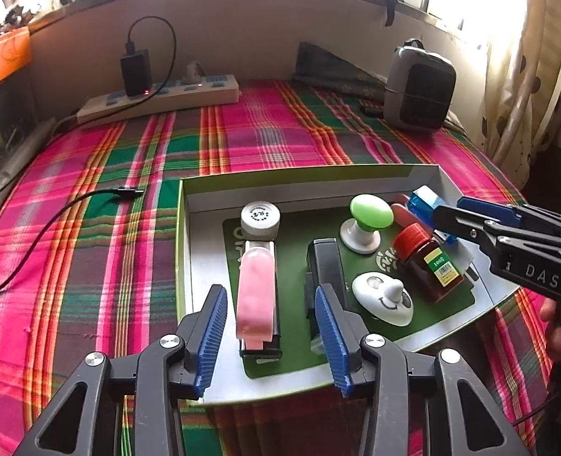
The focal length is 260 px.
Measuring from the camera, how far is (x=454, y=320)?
15.6 cm

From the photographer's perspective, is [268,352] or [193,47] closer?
[268,352]

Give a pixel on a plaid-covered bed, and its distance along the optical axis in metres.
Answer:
(101, 207), 0.193 metres

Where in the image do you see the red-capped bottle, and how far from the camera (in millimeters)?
(428, 268), 154 millimeters

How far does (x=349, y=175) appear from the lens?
0.21 m

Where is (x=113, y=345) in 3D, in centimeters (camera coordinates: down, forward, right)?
(7.3, 12.5, -10.3)

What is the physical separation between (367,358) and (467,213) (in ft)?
0.42

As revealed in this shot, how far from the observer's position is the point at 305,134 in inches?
11.65

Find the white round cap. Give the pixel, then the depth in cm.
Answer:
(260, 217), 17.7 cm

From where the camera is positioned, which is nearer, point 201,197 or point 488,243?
point 488,243

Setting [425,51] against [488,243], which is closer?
[488,243]

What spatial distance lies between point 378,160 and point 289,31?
11.77 inches

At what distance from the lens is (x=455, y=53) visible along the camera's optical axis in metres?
0.42

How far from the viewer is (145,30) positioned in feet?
0.98

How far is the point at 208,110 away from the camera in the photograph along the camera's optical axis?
12.89 inches

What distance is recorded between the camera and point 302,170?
0.19m

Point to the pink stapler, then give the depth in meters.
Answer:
[257, 289], 0.124 meters

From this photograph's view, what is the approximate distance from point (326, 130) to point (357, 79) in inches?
7.82

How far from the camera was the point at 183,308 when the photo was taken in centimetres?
12.1

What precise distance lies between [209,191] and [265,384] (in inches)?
5.39

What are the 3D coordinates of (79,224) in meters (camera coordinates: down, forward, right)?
(-0.002, 0.179, -0.176)

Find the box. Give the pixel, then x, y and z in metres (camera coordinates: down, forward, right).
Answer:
(303, 184), at (-0.034, 0.203, 0.018)
